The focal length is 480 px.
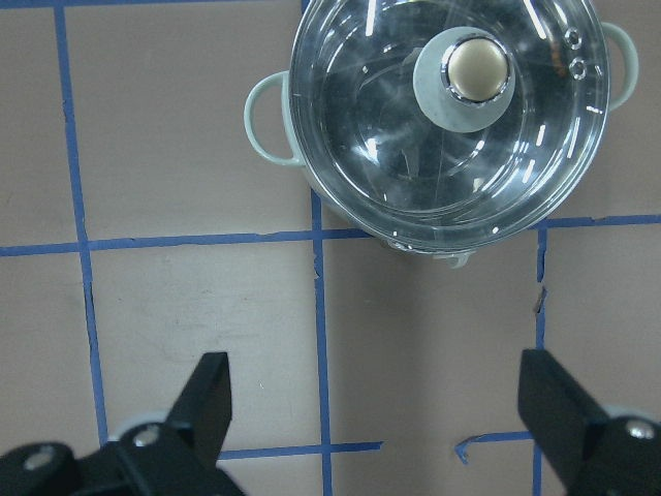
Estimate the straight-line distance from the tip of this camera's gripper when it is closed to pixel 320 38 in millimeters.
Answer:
281

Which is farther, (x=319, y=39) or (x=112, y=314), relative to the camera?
(x=112, y=314)

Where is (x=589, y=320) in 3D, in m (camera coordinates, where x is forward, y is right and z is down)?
(0.531, 0.275, 0.082)

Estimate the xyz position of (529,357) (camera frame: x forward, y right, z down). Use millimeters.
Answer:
(138, 54, 32)

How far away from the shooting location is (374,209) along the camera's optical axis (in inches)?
14.78

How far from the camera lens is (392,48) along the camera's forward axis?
410 mm

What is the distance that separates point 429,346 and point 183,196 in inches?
11.99

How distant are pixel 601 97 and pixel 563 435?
0.33 metres

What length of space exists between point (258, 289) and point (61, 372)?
227 mm

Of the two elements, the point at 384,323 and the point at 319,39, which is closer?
the point at 319,39

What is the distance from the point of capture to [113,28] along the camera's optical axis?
472 mm

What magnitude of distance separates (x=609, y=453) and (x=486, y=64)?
26.0 cm

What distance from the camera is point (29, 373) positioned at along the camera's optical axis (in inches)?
20.03

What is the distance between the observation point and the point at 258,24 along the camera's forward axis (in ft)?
1.57

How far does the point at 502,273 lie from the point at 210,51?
1.243 ft

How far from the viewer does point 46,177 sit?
0.49m

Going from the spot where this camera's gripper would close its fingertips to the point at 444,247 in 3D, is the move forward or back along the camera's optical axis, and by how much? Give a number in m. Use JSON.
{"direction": "forward", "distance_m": 0.216}

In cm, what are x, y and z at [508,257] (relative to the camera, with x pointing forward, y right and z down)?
(51.8, 18.2, 1.2)

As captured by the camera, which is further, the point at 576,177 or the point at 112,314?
the point at 112,314

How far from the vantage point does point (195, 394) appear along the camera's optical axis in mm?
118

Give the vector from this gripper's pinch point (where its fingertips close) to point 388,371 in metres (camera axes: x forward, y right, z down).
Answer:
(0.368, 0.043, 0.098)

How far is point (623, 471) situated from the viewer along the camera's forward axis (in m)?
0.09

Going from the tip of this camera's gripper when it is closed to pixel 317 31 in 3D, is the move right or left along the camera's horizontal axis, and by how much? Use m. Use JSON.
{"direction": "left", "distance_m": 0.027}

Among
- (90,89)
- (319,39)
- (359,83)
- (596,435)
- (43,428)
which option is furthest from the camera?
(43,428)

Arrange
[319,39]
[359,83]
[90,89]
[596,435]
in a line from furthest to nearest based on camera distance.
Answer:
[90,89]
[359,83]
[319,39]
[596,435]

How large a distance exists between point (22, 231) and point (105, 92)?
0.17m

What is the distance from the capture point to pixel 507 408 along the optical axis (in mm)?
538
